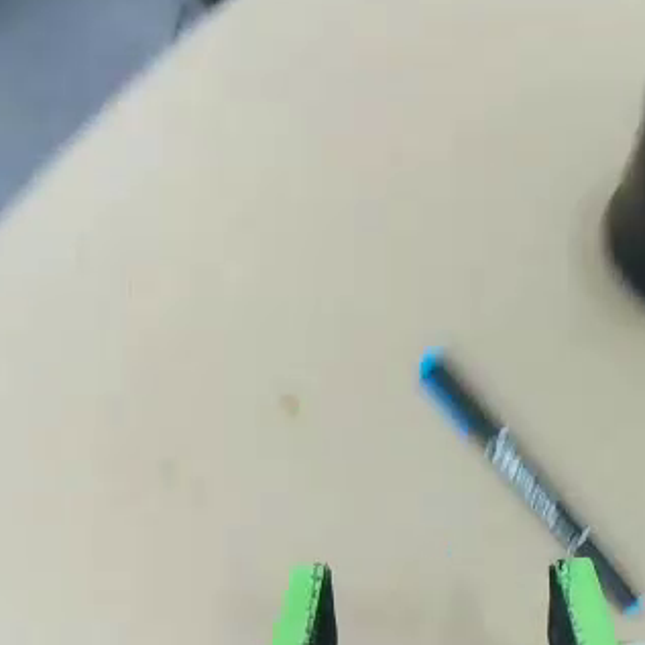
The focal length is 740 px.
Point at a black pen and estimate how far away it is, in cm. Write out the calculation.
Location: (532, 487)
Edge pixels: (421, 356), (636, 611)
Apparent span = sqrt((636 - 421)^2 + (611 - 356)^2) = 334 px
Actual span: about 13.6 cm
Distance from the camera = focal length * actual span / apparent span = 740 * 13.6 / 334 = 30.1 cm
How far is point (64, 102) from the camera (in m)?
1.430
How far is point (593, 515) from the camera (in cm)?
28.9
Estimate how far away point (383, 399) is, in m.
0.305
